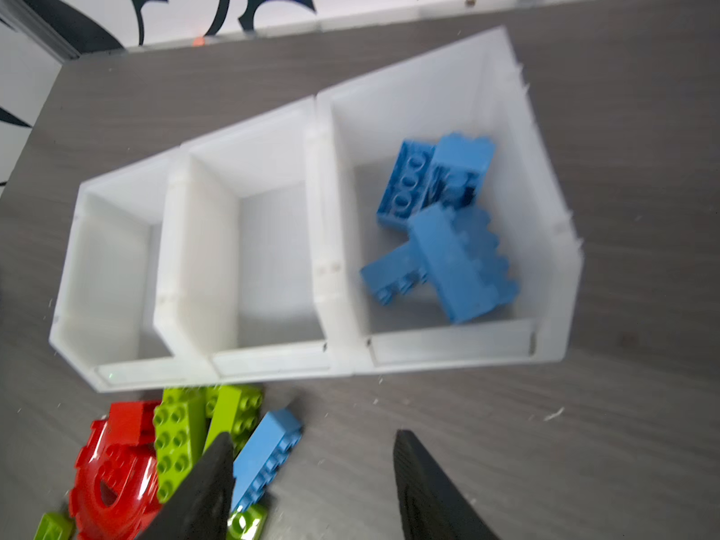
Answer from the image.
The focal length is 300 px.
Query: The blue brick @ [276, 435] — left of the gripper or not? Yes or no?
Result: yes
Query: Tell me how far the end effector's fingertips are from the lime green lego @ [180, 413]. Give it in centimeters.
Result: Around 17.4 cm, I'd say.
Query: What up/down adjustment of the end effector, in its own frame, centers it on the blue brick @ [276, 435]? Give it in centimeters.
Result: You'd move 10.4 cm down.
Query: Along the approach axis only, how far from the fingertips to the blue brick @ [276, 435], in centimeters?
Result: 8.0 cm more.
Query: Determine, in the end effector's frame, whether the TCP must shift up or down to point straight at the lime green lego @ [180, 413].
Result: The gripper should go down.
